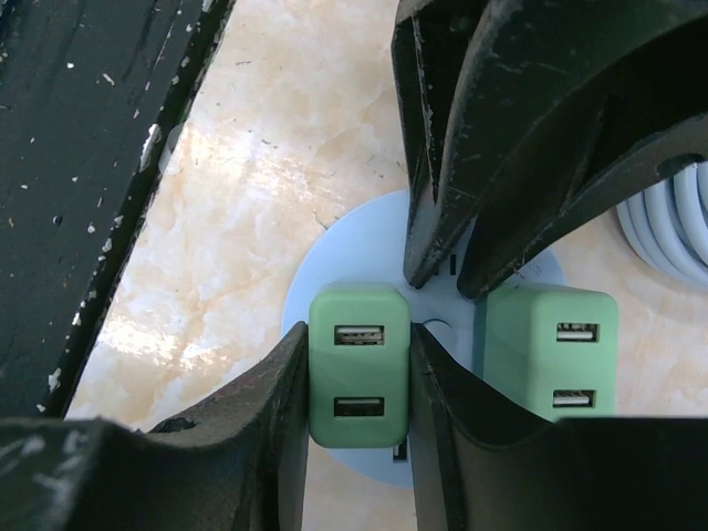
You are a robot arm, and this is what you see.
### From where this photo was taken, how far away is pixel (x=23, y=169), in inches?
The depth is 7.1 in.

### Checking: how far is pixel (x=264, y=273) from my camera right now, in inches?
It's about 7.5 in away.

### How far is pixel (x=466, y=403) from me, looking through this camera, in inches?
The camera is 3.3 in from pixel (x=466, y=403).

### So which is further, pixel (x=79, y=221) or pixel (x=638, y=480)?
Pixel (x=79, y=221), I'd say.

### Give me the depth of pixel (x=12, y=408). Report lengths in inches.
Estimated at 7.2 in.

### distance from camera to pixel (x=241, y=27), in inches?
Depth: 7.4 in.

### Please determine how far apart pixel (x=23, y=169) and pixel (x=79, y=221) are. Report lengths in inches.
Just about 1.0 in.

